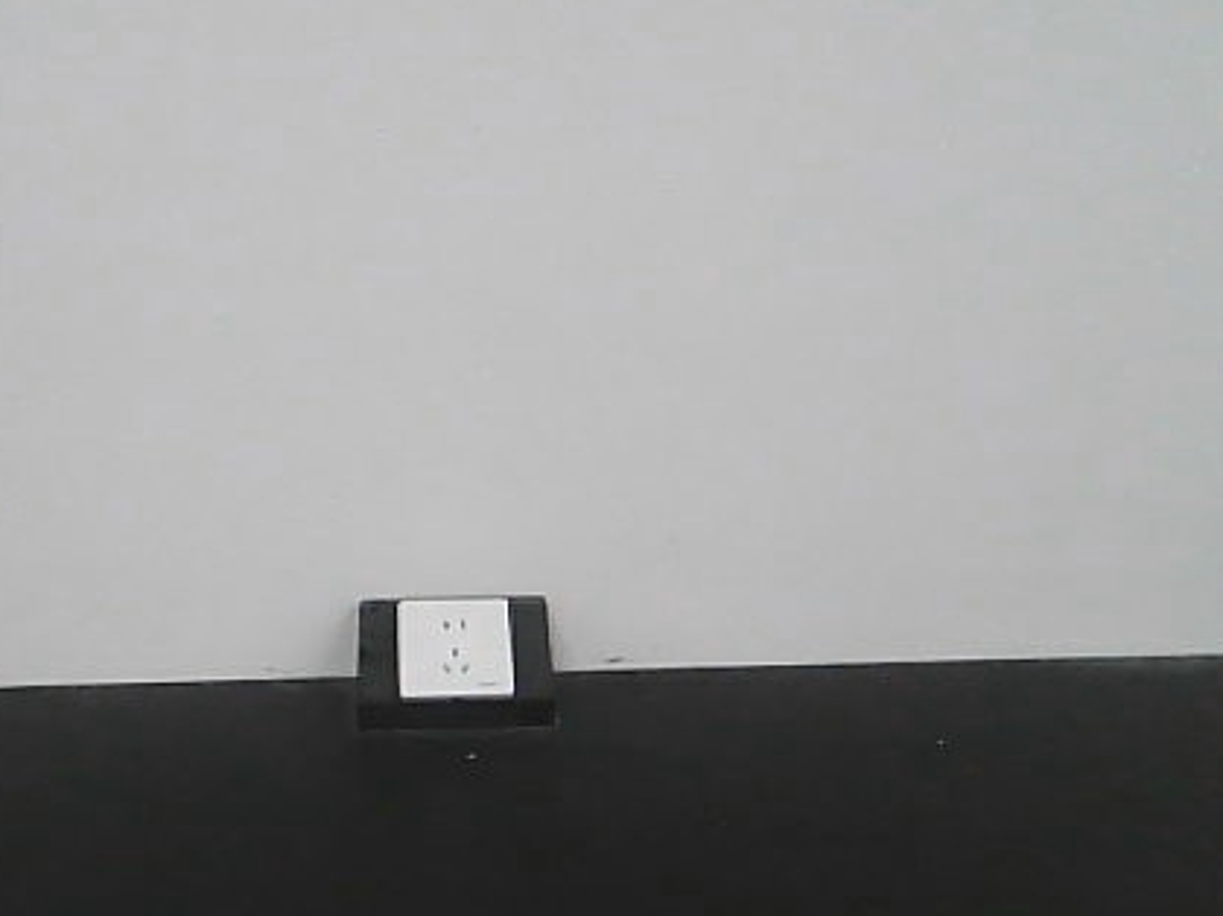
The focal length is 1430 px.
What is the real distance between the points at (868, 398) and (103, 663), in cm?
61.3
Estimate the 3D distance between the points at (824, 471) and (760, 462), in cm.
5.0
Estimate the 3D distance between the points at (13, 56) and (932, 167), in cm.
62.1
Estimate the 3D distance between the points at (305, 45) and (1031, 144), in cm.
50.2
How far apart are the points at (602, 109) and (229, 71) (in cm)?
24.8
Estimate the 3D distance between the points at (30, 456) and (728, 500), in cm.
51.4
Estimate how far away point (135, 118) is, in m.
0.952
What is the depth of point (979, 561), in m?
1.121
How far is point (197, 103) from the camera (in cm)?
95.0
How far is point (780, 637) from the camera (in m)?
1.133
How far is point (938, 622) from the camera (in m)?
1.136
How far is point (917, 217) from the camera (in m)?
1.007
